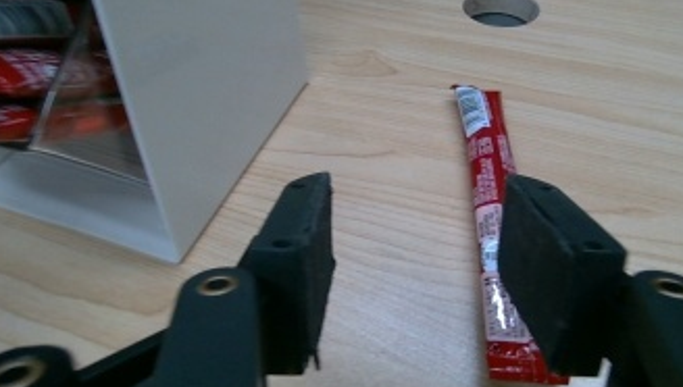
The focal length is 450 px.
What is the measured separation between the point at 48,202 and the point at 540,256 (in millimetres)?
216

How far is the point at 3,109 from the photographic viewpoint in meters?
0.122

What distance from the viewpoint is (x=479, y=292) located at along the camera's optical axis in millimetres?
165

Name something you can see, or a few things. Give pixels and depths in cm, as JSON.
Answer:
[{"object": "red packet", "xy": [488, 221], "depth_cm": 17.3}]

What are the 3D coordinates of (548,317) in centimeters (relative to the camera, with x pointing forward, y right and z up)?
(7.8, 3.7, -2.2)

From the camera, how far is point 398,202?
0.197 m

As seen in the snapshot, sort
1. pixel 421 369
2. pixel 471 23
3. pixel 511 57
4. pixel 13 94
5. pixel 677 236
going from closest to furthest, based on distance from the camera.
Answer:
pixel 13 94
pixel 421 369
pixel 677 236
pixel 511 57
pixel 471 23

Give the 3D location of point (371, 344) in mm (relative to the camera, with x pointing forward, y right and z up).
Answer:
(158, 11, -53)

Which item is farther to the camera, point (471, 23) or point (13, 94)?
point (471, 23)

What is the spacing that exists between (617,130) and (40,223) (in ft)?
0.891

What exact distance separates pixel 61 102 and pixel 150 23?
0.036 metres

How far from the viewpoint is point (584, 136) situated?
0.693ft

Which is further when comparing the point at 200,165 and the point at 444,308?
the point at 200,165

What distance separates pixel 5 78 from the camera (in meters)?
0.119

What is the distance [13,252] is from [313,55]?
0.584 ft

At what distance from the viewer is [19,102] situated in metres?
0.125

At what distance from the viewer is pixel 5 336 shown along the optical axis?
17.6 cm

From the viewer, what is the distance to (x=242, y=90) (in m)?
0.199
